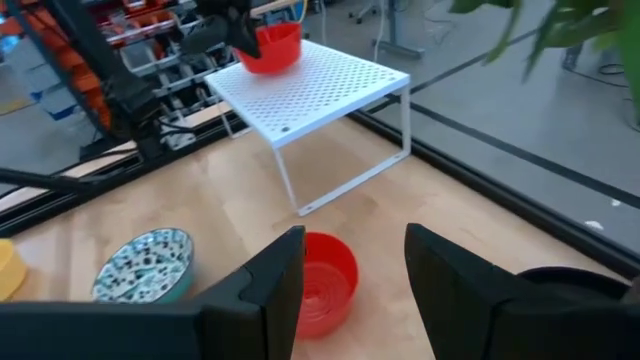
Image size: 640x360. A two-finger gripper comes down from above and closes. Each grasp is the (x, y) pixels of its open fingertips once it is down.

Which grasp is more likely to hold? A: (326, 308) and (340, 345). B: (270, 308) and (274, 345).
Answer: A

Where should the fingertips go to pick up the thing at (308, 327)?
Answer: [[320, 312], [338, 345]]

